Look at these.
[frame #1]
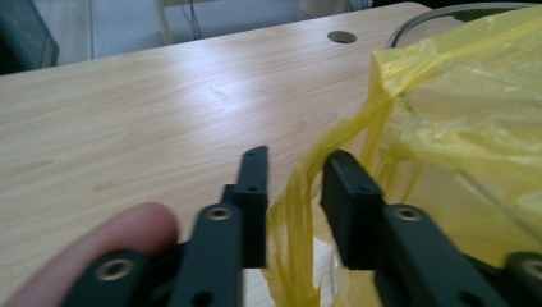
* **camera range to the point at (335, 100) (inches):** 13.4
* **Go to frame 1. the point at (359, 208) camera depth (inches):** 2.9
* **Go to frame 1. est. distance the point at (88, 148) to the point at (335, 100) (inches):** 10.9
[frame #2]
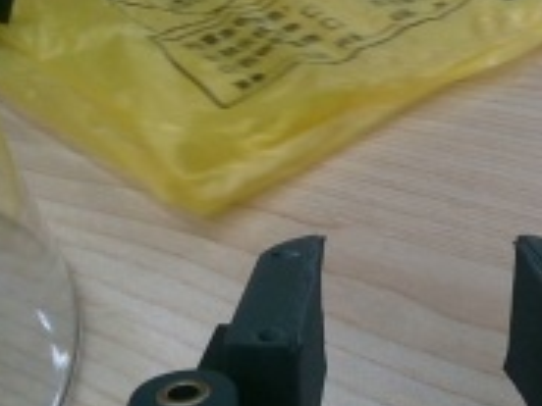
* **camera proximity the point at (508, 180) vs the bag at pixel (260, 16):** point at (508, 180)
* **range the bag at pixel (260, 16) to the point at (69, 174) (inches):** 4.0
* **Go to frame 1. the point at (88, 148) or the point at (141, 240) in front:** point at (141, 240)
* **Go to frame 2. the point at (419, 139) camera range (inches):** 7.9
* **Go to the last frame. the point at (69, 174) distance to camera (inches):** 8.5
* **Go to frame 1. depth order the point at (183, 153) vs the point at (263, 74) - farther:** point at (263, 74)
